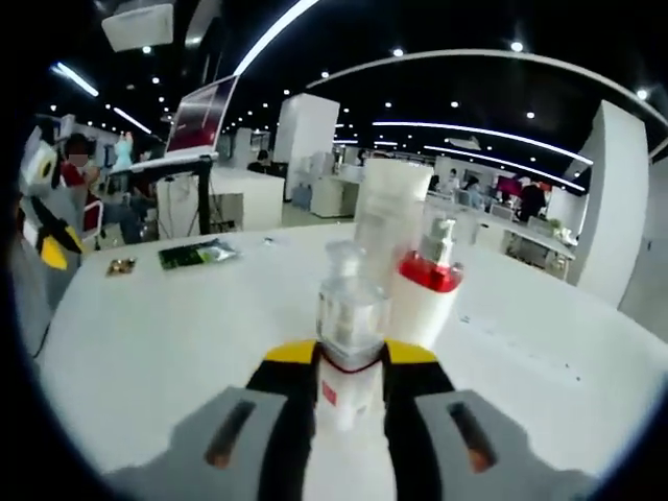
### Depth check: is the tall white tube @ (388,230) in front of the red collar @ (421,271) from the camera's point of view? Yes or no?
no

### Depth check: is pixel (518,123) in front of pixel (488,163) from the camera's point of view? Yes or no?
yes

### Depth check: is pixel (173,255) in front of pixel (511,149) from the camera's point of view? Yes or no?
yes

